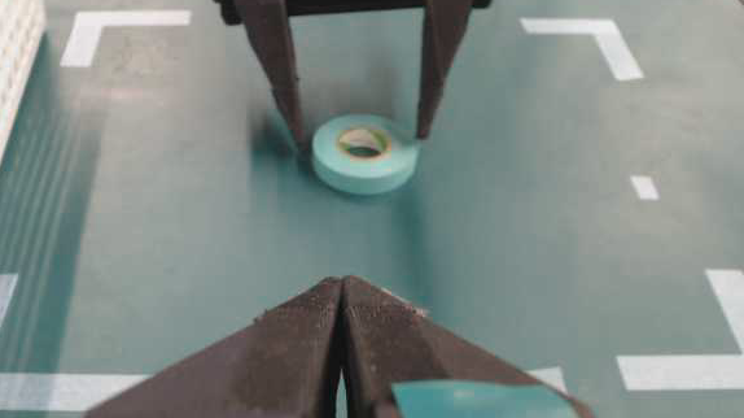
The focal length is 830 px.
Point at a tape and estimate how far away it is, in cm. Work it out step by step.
Location: (364, 155)
Opposite edges: (313, 154), (418, 154)
Span in the image = 418 - 313 = 105 px
Physical span ≈ 5.4 cm
Depth = focal length · physical span / span in the image = 830 · 5.4 / 105 = 42.7 cm
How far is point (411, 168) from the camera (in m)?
0.422
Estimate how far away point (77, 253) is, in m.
0.378
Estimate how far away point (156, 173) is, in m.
0.420
